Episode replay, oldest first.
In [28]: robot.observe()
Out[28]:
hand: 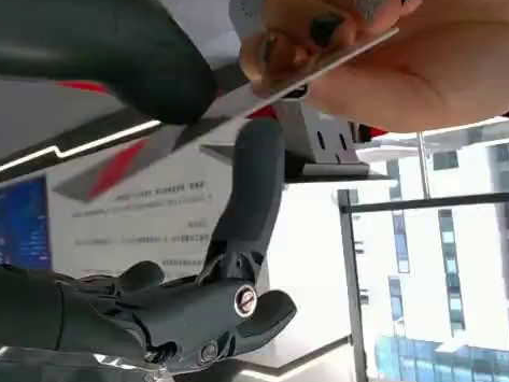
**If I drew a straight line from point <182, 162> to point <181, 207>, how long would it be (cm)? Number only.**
38

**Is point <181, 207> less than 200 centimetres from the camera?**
no

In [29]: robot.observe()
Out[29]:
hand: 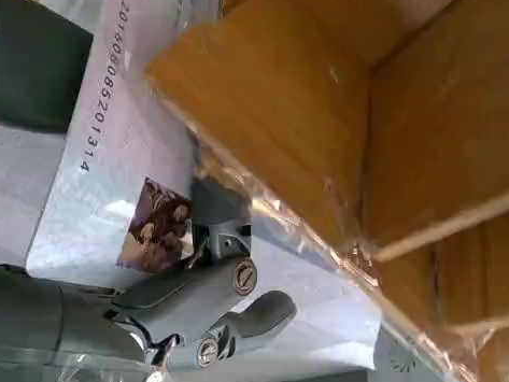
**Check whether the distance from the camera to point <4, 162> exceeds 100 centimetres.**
yes

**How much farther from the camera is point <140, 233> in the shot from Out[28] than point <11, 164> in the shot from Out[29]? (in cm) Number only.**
255

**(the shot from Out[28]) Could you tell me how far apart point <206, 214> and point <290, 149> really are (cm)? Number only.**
246

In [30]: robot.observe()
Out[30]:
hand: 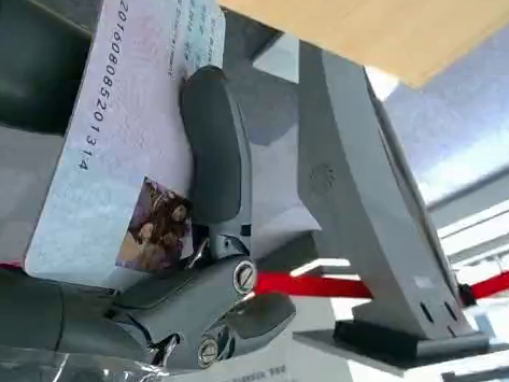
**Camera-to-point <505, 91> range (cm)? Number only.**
221

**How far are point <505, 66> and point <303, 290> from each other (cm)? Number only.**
153

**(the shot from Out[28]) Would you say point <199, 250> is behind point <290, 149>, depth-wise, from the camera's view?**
yes

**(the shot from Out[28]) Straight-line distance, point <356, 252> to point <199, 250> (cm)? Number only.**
139

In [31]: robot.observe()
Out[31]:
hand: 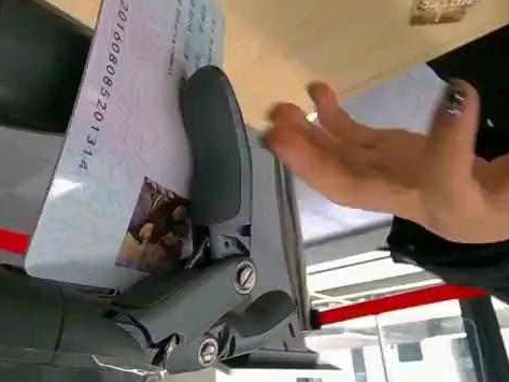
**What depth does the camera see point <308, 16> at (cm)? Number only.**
48

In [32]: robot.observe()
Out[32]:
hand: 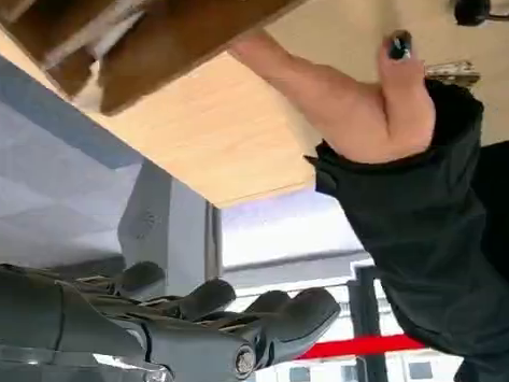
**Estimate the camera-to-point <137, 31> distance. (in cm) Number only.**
23

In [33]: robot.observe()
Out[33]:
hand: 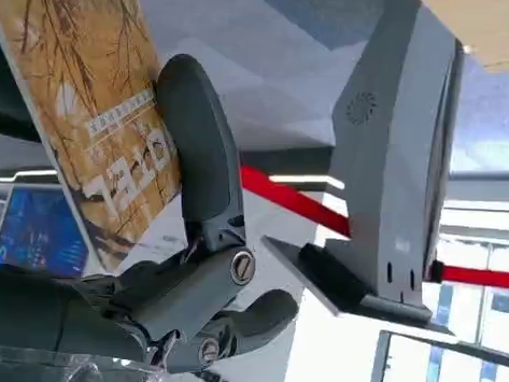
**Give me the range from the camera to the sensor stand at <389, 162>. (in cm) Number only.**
117

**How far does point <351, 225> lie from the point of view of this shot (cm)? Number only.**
118

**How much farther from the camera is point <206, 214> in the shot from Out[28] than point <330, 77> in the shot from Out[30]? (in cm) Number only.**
224

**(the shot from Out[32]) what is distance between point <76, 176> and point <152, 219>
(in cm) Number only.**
104

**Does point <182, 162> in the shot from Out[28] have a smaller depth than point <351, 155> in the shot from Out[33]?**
no

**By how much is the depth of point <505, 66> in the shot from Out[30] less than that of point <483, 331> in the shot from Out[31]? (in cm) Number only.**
109

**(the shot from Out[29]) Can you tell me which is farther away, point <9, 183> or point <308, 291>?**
point <308, 291>

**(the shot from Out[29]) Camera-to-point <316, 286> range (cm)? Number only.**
217

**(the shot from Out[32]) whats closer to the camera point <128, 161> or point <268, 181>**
point <268, 181>

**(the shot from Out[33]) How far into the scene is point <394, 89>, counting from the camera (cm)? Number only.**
121

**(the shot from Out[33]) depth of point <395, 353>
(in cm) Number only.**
383

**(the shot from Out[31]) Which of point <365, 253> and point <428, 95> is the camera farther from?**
point <365, 253>

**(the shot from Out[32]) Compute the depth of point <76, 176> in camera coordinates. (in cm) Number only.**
223

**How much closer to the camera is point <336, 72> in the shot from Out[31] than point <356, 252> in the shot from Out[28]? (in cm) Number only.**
355

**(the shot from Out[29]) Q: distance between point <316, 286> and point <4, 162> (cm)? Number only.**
142

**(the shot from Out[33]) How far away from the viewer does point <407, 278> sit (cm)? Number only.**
119

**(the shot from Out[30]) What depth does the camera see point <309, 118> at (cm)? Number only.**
139

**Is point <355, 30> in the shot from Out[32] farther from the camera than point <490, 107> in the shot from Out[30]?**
no

